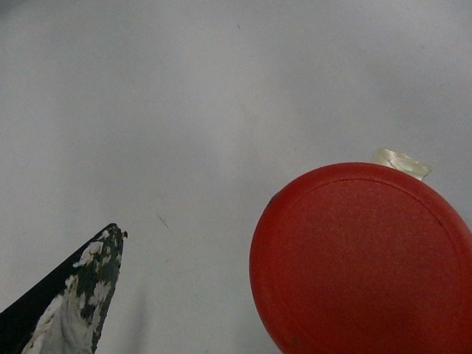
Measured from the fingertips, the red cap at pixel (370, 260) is 0.040 m away.
